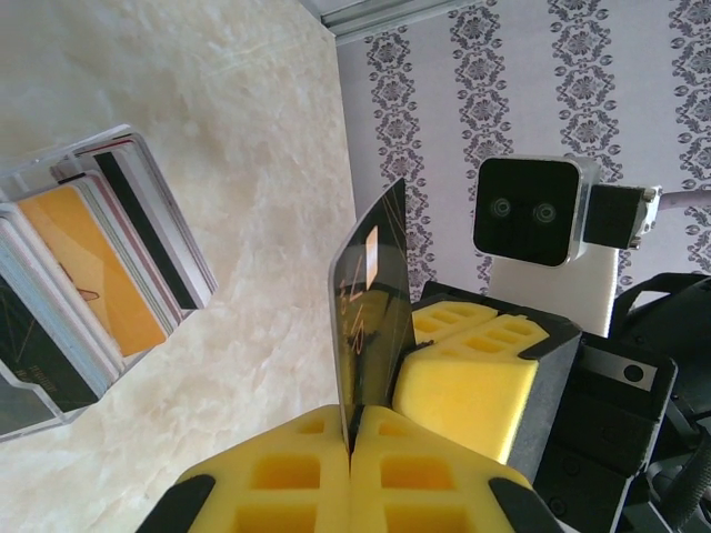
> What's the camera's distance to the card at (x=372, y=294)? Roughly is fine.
roughly 9cm
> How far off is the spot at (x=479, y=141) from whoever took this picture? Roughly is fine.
roughly 65cm
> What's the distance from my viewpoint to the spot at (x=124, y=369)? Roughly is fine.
roughly 21cm
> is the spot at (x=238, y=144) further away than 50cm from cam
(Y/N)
N
